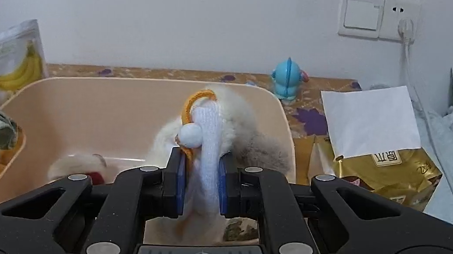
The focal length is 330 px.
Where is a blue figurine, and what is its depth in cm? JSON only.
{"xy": [287, 81], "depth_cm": 51.6}
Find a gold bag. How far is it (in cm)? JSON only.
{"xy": [384, 174], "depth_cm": 28.5}
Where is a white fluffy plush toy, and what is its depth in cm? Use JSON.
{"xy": [240, 122], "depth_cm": 13.4}
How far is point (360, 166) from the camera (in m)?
0.30
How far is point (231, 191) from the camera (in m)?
0.10
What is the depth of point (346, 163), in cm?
30.1
